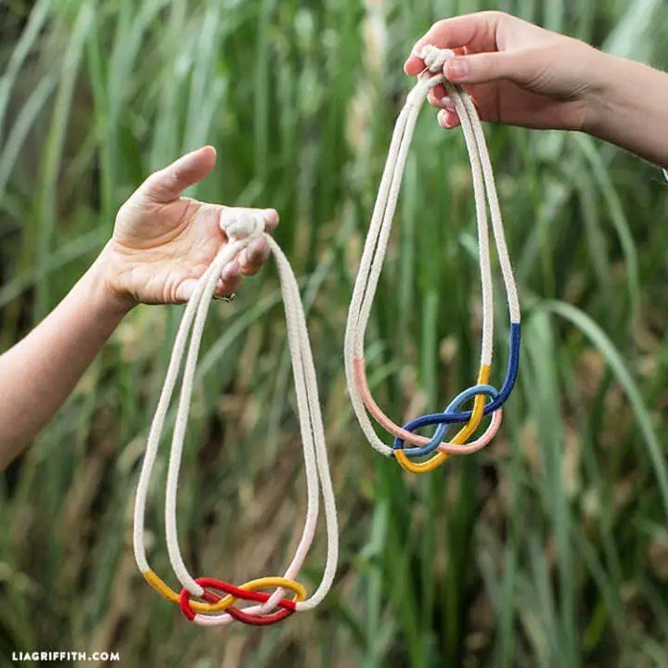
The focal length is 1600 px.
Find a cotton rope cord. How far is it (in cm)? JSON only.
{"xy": [485, 272], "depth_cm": 113.6}
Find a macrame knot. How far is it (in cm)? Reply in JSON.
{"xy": [242, 224], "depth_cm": 105.2}
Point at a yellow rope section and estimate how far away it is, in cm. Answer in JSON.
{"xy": [226, 598], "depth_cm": 108.0}
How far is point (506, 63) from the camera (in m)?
1.160
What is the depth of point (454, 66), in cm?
113.0
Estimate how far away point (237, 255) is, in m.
1.068
